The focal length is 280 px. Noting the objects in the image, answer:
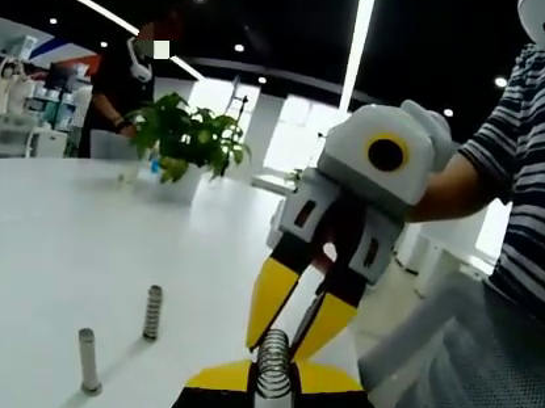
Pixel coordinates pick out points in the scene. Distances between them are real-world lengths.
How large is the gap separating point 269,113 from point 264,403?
532.0 cm

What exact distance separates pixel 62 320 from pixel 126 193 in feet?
2.018

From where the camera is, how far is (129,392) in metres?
0.154

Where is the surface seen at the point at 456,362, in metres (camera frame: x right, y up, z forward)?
(0.195, -0.163, 0.209)

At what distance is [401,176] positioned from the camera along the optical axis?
167 mm

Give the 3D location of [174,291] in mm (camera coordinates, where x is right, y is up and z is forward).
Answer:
(-128, -111, 330)

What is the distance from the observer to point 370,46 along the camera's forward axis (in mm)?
3063

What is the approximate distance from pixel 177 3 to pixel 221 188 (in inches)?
137.87

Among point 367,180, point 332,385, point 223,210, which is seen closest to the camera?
point 332,385

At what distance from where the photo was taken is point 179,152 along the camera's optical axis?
792mm

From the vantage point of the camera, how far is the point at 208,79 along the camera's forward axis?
529.9 centimetres

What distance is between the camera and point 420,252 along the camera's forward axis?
395.3 centimetres

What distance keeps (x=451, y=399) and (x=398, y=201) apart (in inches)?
8.41

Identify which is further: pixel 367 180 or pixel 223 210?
pixel 223 210

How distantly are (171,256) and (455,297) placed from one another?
1.361 feet

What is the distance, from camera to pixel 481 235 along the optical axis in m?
3.063

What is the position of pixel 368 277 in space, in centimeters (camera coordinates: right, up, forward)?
(5.8, -4.4, 15.7)

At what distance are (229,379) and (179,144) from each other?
0.795m

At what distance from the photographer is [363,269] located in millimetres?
160

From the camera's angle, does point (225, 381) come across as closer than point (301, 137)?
Yes

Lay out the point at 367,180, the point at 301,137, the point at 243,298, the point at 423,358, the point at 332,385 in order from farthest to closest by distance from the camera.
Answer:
the point at 301,137
the point at 243,298
the point at 423,358
the point at 367,180
the point at 332,385

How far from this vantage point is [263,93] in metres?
5.159

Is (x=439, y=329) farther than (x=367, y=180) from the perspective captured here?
Yes
